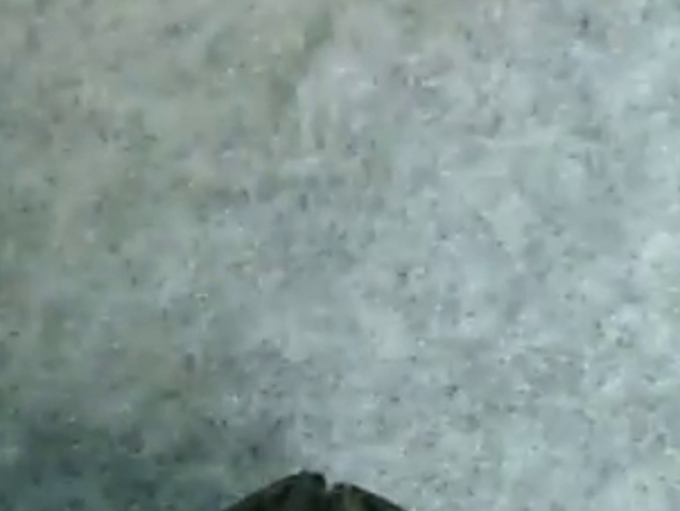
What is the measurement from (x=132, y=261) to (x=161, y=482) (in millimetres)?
31

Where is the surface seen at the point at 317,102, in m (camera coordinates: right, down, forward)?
(-0.003, -0.022, 0.147)

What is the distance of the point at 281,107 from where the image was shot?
147 millimetres

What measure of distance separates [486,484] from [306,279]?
37mm

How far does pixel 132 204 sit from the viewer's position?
0.145 meters

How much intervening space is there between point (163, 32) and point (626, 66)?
0.067 metres

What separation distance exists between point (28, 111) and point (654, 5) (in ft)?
0.298

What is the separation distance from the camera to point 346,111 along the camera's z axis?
0.147 meters

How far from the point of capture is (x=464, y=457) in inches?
5.31

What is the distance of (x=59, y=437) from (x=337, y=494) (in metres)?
0.042

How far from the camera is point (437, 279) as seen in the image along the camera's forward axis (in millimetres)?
140

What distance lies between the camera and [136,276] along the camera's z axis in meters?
0.143

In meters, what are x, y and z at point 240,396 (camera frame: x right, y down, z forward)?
(-0.014, 0.019, 0.139)

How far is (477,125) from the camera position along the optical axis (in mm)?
145

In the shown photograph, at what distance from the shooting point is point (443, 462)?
0.135m

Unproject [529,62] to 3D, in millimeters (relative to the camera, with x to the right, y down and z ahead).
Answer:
(27, -28, 146)

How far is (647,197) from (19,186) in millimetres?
88

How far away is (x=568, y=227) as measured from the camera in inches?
5.54
